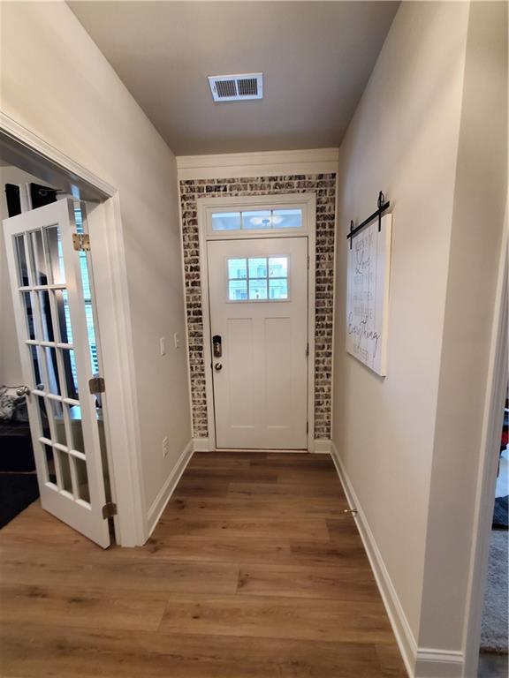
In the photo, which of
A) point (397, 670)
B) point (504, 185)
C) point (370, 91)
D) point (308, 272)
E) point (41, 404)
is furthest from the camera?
point (308, 272)

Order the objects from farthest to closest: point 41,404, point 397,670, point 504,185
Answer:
point 41,404, point 397,670, point 504,185

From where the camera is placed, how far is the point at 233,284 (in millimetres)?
2588

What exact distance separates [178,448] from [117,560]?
870mm

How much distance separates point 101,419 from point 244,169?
88.4 inches

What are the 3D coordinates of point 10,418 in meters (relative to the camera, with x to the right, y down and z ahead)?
(-2.16, 0.70, 2.51)

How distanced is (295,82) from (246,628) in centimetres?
281

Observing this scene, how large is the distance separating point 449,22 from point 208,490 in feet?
9.03

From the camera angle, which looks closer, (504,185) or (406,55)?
(504,185)

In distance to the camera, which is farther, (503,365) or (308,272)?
(308,272)

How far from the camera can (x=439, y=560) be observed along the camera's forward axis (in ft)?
3.45

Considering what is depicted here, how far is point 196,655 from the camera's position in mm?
1195

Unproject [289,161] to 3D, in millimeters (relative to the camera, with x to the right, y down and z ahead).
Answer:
(296, -1510, 2412)

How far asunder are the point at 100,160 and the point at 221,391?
6.50 ft

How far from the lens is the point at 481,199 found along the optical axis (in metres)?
0.87

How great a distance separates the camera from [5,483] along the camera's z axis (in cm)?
236

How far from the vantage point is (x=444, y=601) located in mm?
1075

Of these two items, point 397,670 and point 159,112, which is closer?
point 397,670

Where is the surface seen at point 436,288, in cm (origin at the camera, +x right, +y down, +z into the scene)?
(62, -17, 97)

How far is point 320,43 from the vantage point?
138cm

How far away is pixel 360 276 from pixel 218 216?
4.71ft

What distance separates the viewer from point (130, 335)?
5.38 feet

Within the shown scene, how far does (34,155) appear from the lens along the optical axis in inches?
41.0
